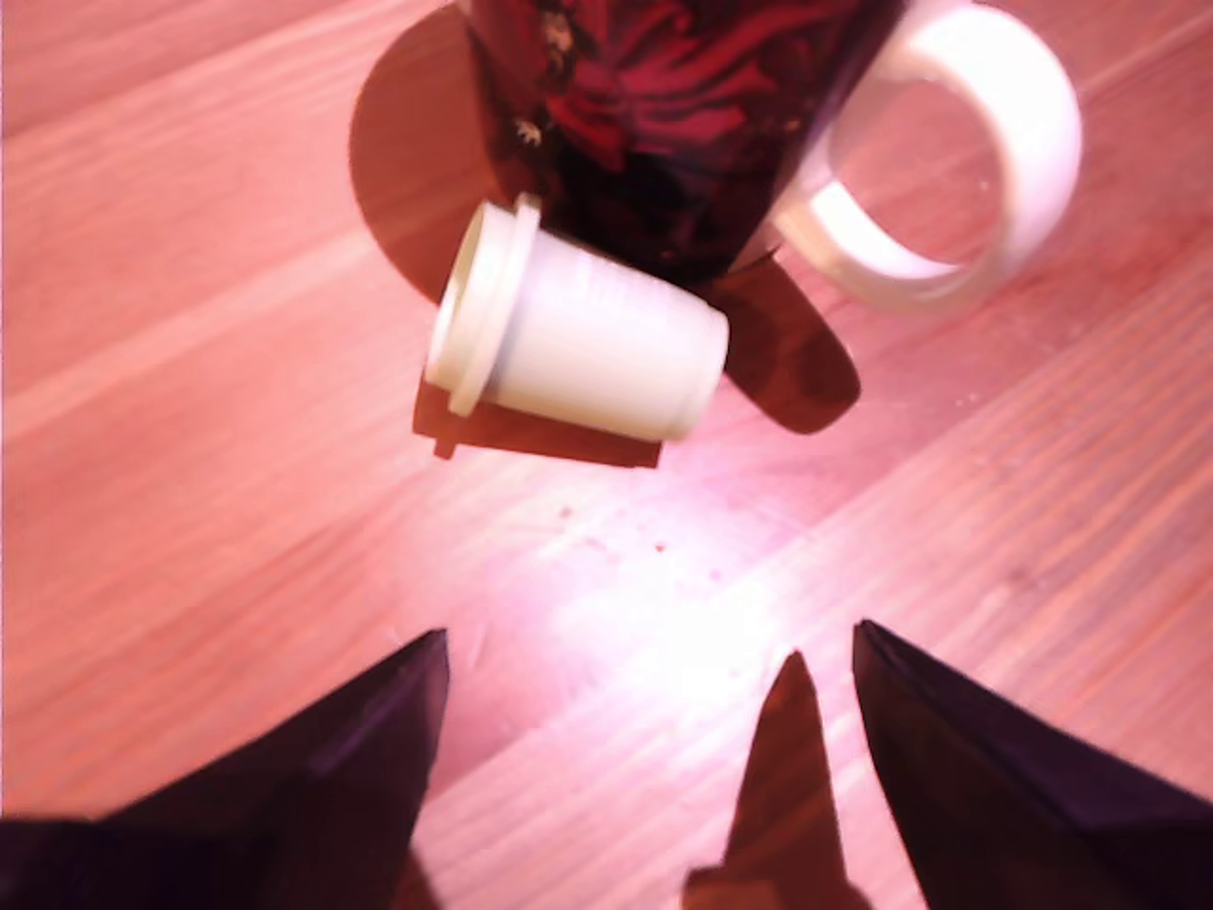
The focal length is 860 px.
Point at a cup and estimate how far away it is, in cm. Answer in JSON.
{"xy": [671, 124], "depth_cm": 12.2}
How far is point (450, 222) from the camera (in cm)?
17.0
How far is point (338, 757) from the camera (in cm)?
9.7
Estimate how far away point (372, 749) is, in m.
0.105
